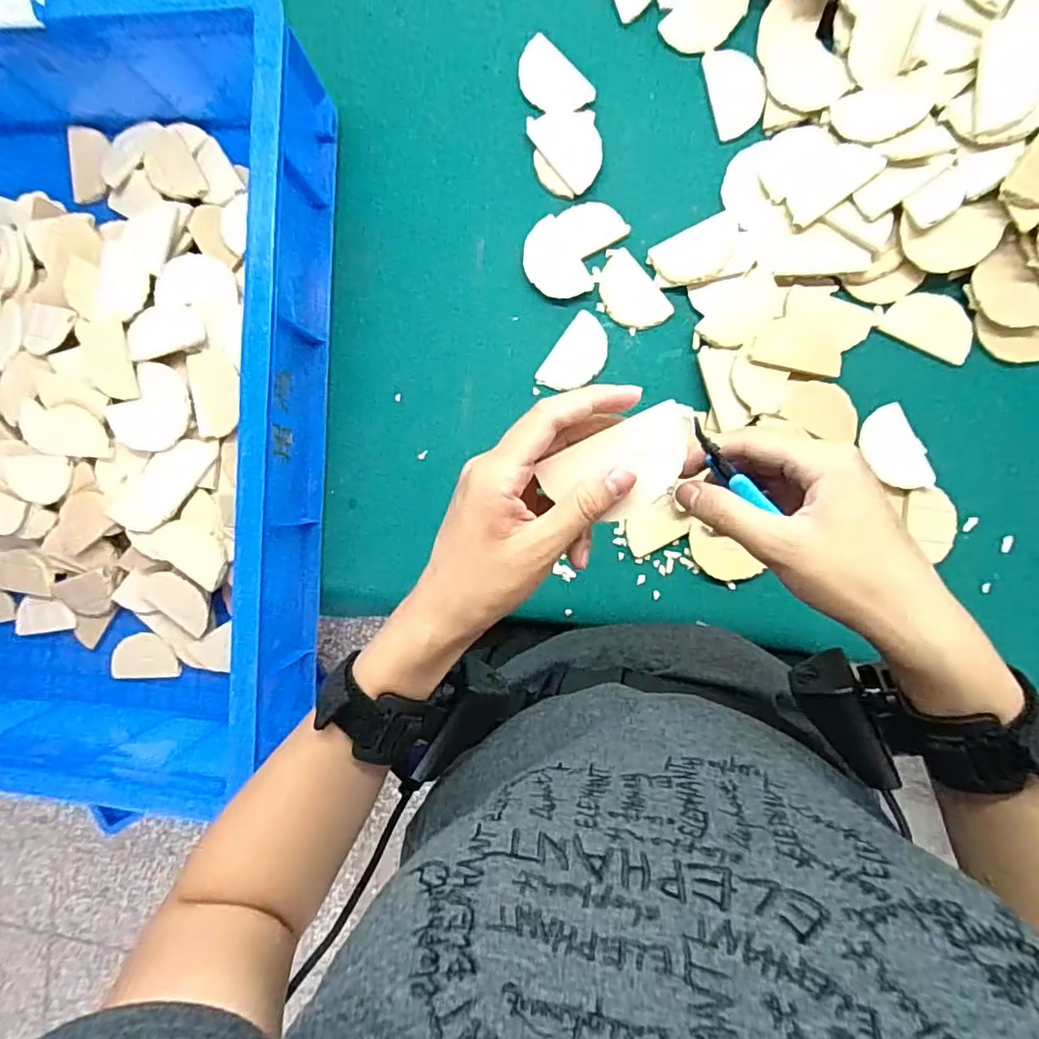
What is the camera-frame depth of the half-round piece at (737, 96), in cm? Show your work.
Edge pixels: (719, 49), (738, 138)
Physical span across the line of sight ≈ 7.5 cm
Span in pixels = √((738 - 719)² + (138 - 49)²) = 91 px
Focal length ≈ 580 px
Depth = focal length · physical span / span in pixels = 580 · 7.5 / 91 = 47.8 cm
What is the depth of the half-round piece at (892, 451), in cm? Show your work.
Edge pixels: (881, 406), (929, 488)
Physical span across the line of sight ≈ 7.7 cm
Span in pixels = √((929 - 881)² + (488 - 406)²) = 95 px
Depth = focal length · physical span / span in pixels = 580 · 7.7 / 95 = 47.0 cm
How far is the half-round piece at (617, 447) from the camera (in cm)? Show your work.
Edge pixels: (542, 492), (694, 416)
Physical span across the line of sight ≈ 8.0 cm
Span in pixels = √((694 - 542)² + (492 - 416)²) = 170 px
Depth = focal length · physical span / span in pixels = 580 · 8.0 / 170 = 27.3 cm
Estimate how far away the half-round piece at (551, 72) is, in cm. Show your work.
Edge pixels: (528, 41), (589, 105)
Physical span across the line of sight ≈ 7.5 cm
Span in pixels = √((589 - 528)² + (105 - 41)²) = 88 px
Depth = focal length · physical span / span in pixels = 580 · 7.5 / 88 = 49.4 cm
